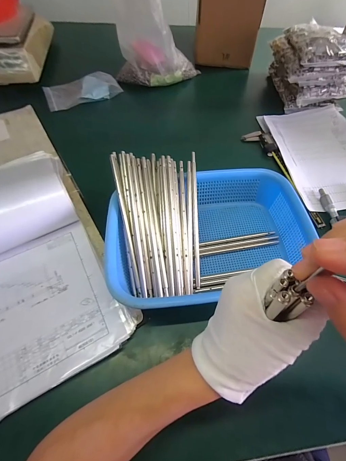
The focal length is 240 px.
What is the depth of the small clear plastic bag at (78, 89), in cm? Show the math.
Endpoints: (46, 102), (117, 81)
Real size ≈ 19.4 cm
Apparent size = √((117 - 46)² + (102 - 81)²) = 74 px
Distance = focal length × real size / apparent size = 240 × 19.4 / 74 = 62.9 cm
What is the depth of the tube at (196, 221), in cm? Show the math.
Endpoints: (193, 152), (198, 290)
Real size ≈ 21.7 cm
Apparent size = √((198 - 193)² + (290 - 152)²) = 138 px
Distance = focal length × real size / apparent size = 240 × 21.7 / 138 = 37.7 cm
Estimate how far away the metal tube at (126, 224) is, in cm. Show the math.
Endpoints: (114, 151), (138, 296)
Real size ≈ 21.4 cm
Apparent size = √((138 - 114)² + (296 - 151)²) = 147 px
Distance = focal length × real size / apparent size = 240 × 21.4 / 147 = 34.9 cm
